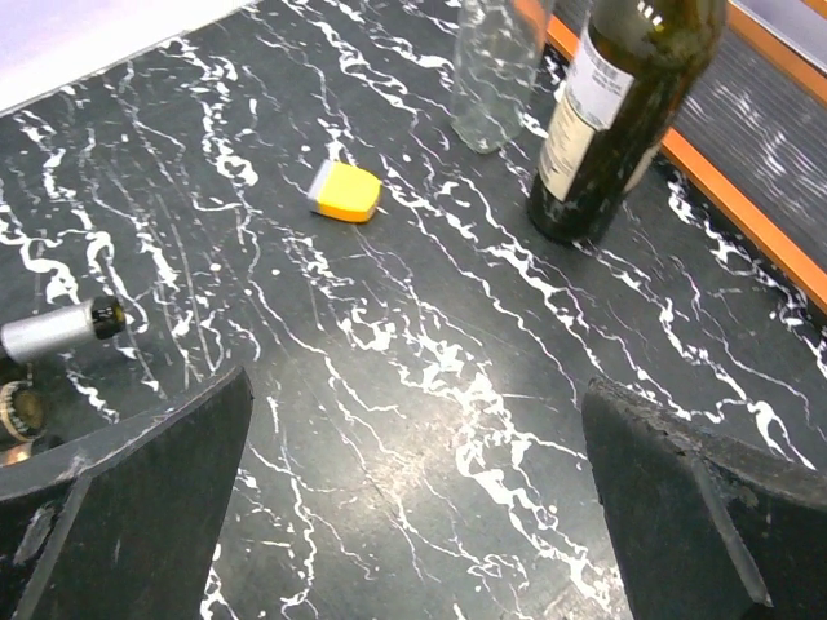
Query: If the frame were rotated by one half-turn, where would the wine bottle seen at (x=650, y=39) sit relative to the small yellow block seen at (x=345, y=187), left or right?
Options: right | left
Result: left
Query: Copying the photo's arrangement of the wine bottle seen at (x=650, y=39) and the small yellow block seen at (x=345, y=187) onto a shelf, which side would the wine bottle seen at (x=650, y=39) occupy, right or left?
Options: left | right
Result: right
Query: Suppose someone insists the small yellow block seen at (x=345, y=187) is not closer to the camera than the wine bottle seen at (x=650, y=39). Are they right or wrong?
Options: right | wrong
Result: right
